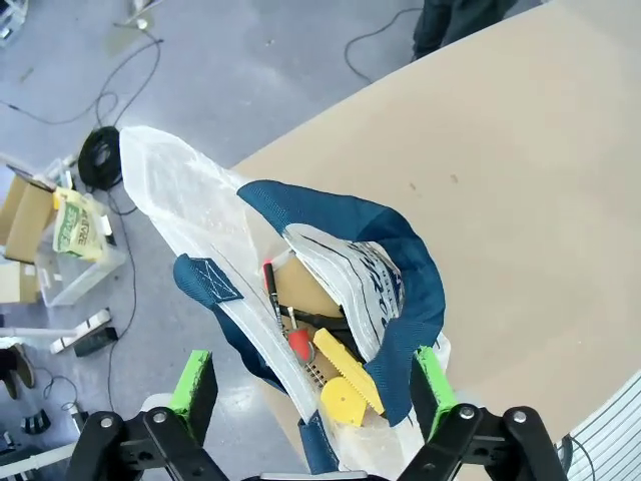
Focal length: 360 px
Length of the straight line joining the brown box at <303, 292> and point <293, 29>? It's about 1542 millimetres.
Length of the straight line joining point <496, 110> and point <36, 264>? It's about 1974 millimetres.
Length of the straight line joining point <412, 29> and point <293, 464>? It's about 1950 millimetres.
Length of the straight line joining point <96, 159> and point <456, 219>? It's about 1823 millimetres.
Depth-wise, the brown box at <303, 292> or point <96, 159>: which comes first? Pretty sure it's the brown box at <303, 292>.
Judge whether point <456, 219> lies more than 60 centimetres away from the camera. no
